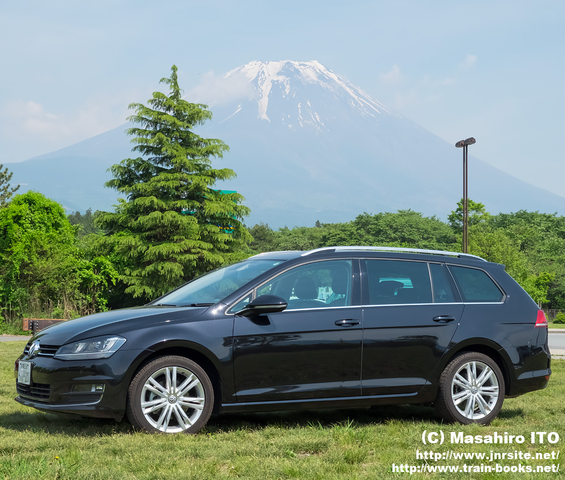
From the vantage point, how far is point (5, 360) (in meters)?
12.5

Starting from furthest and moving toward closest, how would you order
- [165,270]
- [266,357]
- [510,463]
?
[165,270] → [266,357] → [510,463]

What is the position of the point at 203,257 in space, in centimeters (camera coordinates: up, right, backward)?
(-106, -472, -3797)

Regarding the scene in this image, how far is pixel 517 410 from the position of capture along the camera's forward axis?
7.24m

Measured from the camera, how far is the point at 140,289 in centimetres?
3478

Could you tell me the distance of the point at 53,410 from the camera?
214 inches

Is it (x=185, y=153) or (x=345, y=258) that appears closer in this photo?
(x=345, y=258)

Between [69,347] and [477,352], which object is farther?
[477,352]

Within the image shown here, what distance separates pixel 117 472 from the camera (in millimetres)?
4340

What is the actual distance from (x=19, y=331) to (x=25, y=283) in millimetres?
3313

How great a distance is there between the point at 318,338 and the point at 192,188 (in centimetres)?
3303

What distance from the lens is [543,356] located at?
6.82 meters

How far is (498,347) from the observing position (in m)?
6.57

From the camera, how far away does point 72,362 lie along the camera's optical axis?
539 cm

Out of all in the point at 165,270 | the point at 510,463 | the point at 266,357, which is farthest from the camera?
the point at 165,270

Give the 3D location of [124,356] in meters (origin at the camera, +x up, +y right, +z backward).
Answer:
(-0.99, -1.35, -5.43)

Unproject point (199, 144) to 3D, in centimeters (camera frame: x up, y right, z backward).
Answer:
(605, -526, -4062)

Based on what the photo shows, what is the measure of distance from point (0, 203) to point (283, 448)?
73354 mm

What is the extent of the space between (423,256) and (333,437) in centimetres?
226

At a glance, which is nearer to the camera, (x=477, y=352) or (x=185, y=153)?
(x=477, y=352)

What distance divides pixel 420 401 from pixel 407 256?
1.48m

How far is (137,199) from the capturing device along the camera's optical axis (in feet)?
121

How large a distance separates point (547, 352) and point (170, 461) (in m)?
4.31
